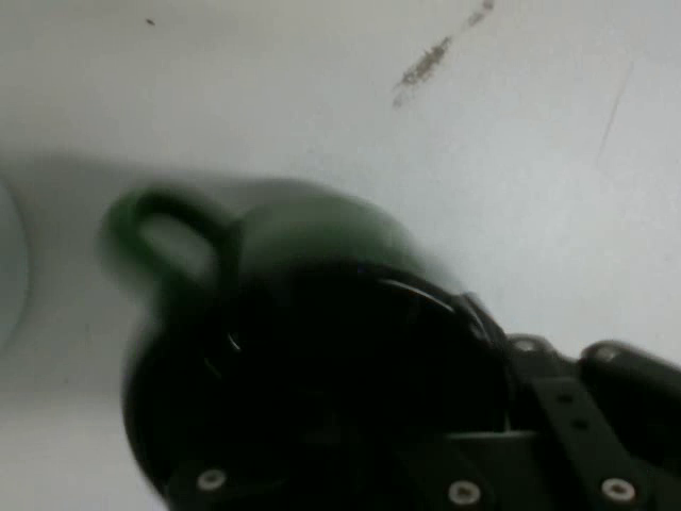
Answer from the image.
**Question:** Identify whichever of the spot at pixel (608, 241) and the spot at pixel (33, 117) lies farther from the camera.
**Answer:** the spot at pixel (608, 241)

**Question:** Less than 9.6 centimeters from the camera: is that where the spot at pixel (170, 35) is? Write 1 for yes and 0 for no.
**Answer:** 0

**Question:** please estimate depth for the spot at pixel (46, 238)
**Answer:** 22.3 centimeters

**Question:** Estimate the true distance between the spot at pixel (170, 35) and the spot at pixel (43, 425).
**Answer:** 14.6 centimeters

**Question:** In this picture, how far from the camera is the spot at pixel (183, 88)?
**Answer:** 21.9 centimeters

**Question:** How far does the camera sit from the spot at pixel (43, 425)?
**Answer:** 23.5 centimeters

